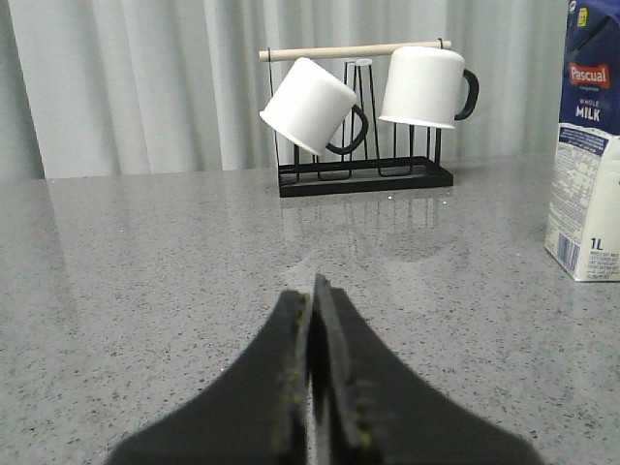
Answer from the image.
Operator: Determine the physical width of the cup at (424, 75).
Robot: 0.086 m
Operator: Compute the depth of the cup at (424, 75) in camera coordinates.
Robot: 0.545 m
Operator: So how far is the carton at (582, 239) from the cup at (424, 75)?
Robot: 0.271 m
